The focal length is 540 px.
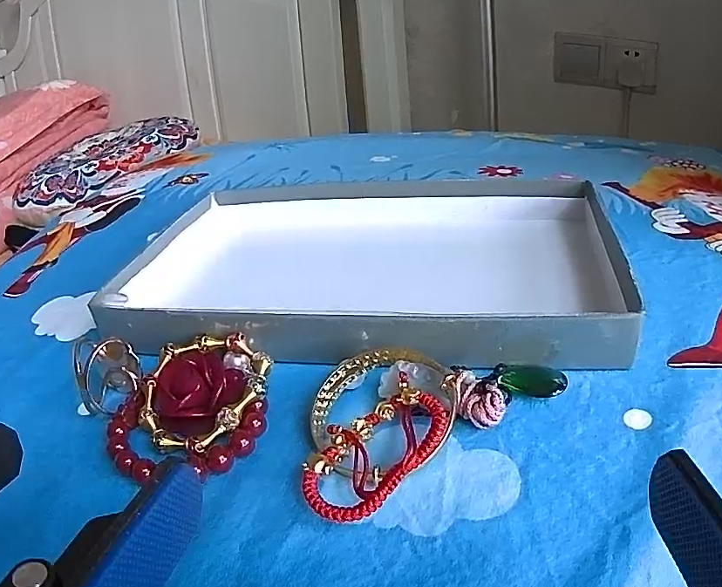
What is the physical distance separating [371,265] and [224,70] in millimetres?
913

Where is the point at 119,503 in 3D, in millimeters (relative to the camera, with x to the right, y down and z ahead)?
(-106, 88, 202)

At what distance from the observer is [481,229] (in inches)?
14.52

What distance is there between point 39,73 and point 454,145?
4.845 ft

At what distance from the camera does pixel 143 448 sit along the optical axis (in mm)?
229

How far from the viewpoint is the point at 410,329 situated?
242 millimetres

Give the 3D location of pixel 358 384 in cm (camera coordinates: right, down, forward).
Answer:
(-0.1, 4.2, 24.9)

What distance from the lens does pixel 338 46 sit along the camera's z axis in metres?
0.93

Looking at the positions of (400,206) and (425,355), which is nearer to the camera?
(425,355)

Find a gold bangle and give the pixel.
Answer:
[377,385]

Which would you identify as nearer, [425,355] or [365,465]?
[365,465]

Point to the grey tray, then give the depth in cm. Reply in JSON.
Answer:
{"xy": [372, 337], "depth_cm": 25.0}

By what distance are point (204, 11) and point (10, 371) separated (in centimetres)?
97.7

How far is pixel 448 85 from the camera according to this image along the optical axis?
92.0 centimetres

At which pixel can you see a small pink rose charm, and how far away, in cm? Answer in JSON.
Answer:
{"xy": [483, 403], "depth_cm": 20.9}

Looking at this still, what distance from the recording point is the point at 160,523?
92 mm

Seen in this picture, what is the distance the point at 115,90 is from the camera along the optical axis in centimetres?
123.9

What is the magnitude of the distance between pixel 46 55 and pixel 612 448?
1.74m

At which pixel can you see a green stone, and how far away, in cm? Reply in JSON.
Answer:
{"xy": [534, 383], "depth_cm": 22.9}

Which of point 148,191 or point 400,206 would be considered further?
point 148,191

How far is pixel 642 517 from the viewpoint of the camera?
0.16 m

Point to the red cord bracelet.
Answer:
[383, 451]
